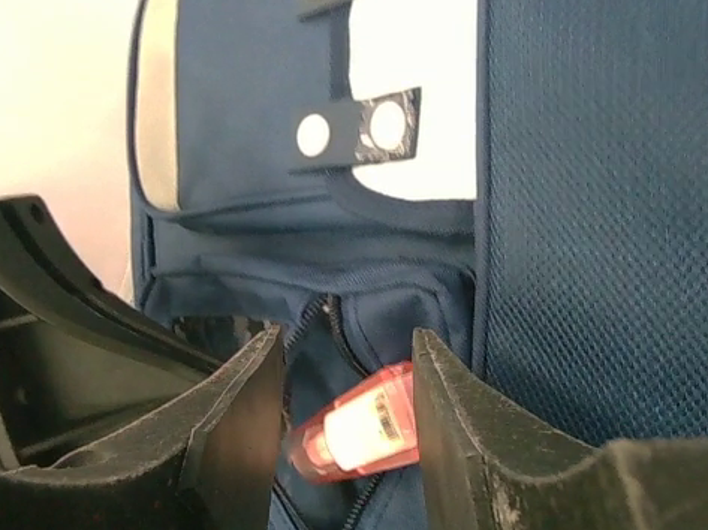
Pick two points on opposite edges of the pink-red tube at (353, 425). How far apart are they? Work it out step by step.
True size ≈ 2.5 cm
Edge pixels: (344, 394), (367, 474)
Size in pixels = √((367 - 344)² + (474 - 394)²) = 83 px
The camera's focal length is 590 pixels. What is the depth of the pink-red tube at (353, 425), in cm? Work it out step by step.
Distance = focal length × true size / size in pixels = 590 × 2.5 / 83 = 17.8 cm
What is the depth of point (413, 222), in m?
0.182
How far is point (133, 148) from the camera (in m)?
0.264
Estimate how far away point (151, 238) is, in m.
0.278
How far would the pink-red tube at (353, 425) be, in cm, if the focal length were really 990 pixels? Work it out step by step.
Distance = focal length × true size / size in pixels = 990 × 2.5 / 83 = 29.8 cm
